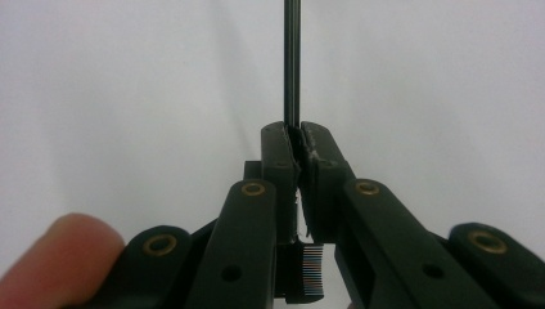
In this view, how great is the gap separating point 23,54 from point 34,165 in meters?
0.07

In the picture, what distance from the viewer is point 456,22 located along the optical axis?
192 millimetres

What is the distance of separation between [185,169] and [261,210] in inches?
3.95

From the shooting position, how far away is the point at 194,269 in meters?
0.06

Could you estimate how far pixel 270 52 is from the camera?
17.7 cm

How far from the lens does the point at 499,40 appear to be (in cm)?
19.1

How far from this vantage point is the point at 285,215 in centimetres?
8.4

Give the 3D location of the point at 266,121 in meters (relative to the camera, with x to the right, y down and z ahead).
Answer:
(-0.003, -0.019, 0.167)

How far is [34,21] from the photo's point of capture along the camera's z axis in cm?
17.1

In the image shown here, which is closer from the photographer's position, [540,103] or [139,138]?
[139,138]

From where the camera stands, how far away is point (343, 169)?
0.268 ft

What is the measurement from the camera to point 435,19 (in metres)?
0.19

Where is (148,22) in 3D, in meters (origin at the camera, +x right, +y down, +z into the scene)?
(-0.078, -0.083, 0.175)

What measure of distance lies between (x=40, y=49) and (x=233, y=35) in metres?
0.12

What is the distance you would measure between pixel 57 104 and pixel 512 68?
288 mm

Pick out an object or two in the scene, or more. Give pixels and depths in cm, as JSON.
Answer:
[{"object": "thin black rod", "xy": [292, 66], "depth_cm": 11.4}]

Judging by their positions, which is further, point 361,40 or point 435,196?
point 361,40
